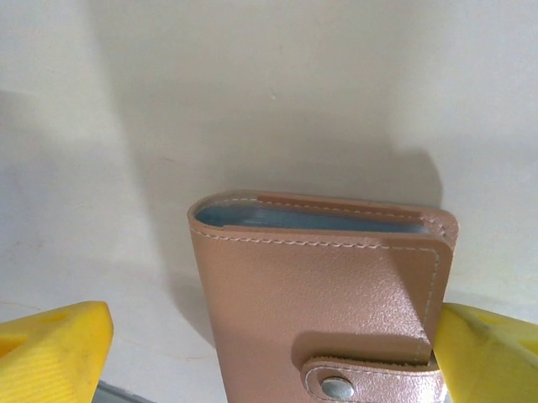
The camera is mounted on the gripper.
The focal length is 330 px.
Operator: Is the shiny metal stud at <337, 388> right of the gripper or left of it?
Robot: The answer is right.
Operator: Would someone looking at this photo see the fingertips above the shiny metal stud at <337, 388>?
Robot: Yes.
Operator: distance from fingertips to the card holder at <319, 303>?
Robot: 1.4 cm.
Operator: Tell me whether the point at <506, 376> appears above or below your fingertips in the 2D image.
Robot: In the 2D image, the point at <506, 376> is below the fingertips.
